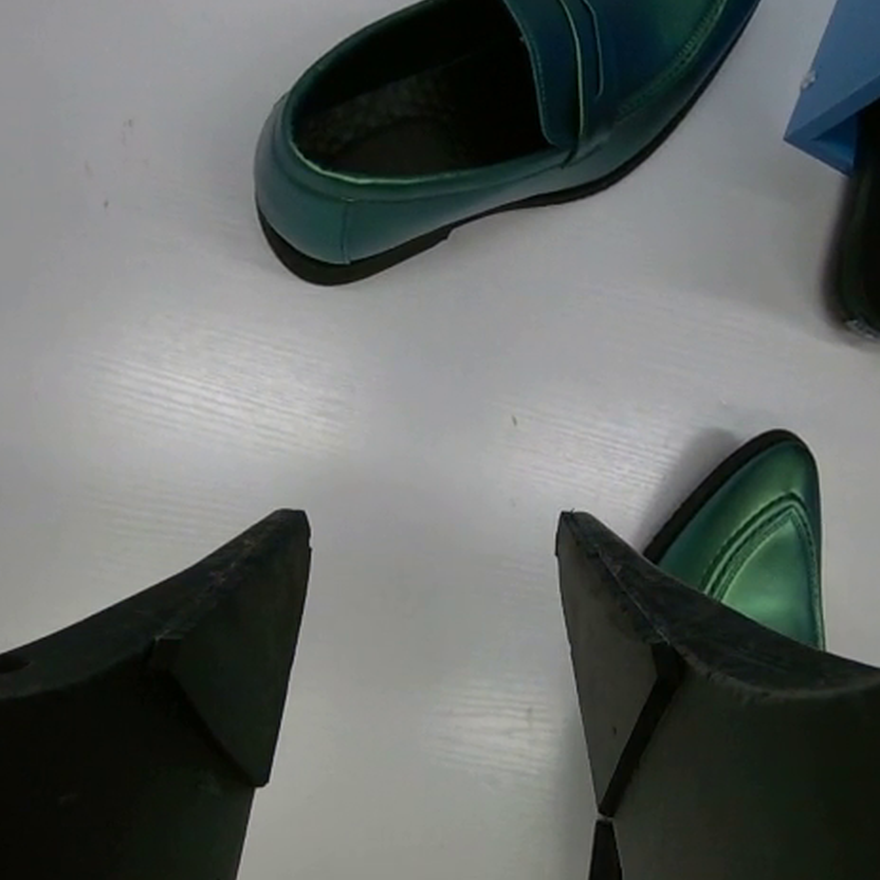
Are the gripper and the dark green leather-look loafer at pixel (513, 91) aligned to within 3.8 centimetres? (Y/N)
N

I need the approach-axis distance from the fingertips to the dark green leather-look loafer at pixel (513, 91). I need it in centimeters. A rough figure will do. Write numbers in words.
Twenty-eight centimetres

